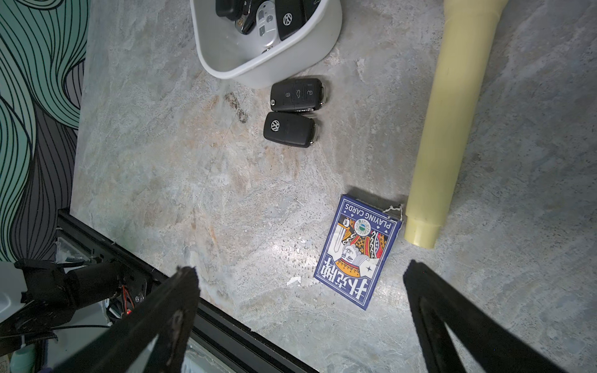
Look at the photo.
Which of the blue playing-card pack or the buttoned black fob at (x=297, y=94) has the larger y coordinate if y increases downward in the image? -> the blue playing-card pack
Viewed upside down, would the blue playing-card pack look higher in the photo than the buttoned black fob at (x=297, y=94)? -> yes
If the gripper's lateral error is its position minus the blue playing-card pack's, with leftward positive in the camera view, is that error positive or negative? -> positive
